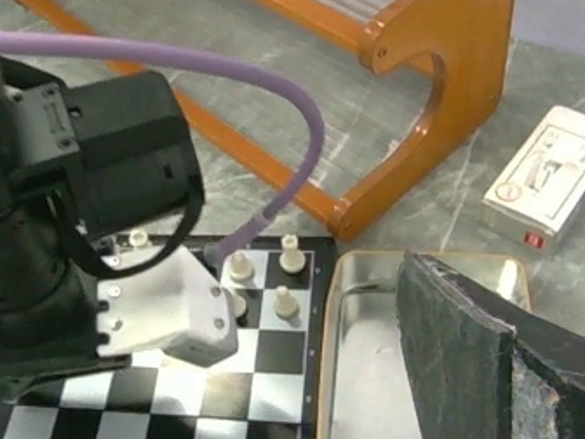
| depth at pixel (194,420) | 47.7 centimetres. |
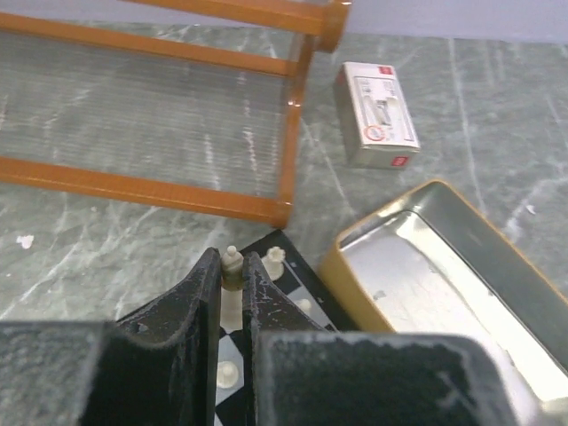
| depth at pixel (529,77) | 49.2 centimetres. |
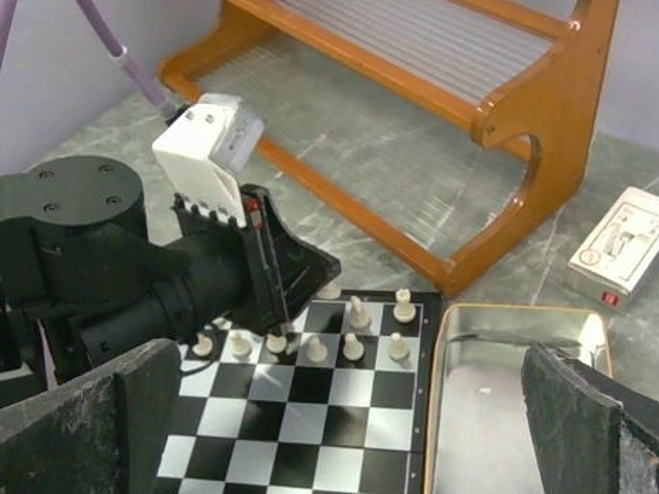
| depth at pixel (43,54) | 74.0 centimetres. |
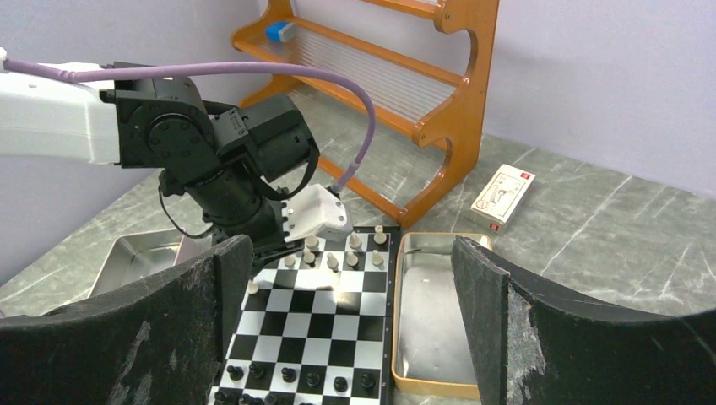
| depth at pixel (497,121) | 66.2 centimetres. |
